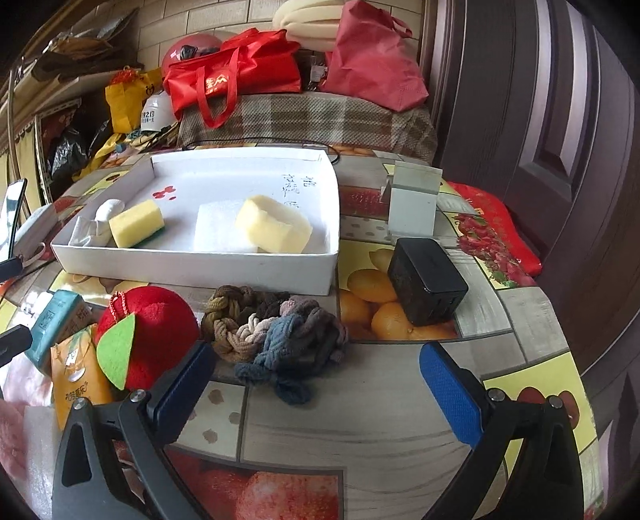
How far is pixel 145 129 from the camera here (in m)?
0.597

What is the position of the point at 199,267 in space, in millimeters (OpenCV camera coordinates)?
(-83, -3, 161)

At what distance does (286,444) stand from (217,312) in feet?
0.279

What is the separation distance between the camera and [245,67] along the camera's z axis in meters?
0.433

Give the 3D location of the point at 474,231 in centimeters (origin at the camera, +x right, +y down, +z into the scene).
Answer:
(20.2, -5.1, 26.9)

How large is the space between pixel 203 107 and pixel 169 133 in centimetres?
22.4

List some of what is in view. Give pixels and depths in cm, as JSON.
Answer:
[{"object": "apple plush", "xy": [148, 332], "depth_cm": 9.7}, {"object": "black charger block", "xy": [427, 280], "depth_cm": 15.3}, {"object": "box", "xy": [200, 264], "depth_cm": 15.8}, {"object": "white stand", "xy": [413, 203], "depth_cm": 24.4}]

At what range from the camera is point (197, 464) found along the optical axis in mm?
87

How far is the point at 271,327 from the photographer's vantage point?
5.08 inches

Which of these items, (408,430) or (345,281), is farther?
(345,281)

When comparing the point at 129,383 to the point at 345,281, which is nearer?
the point at 129,383

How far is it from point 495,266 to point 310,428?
23.6cm

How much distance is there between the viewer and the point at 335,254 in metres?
0.158

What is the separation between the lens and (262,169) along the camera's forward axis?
34.2 centimetres

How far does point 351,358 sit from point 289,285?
0.223 feet

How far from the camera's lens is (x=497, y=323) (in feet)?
0.535

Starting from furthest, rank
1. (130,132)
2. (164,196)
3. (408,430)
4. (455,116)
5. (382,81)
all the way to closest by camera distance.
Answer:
1. (130,132)
2. (455,116)
3. (382,81)
4. (164,196)
5. (408,430)

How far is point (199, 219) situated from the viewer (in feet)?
0.686
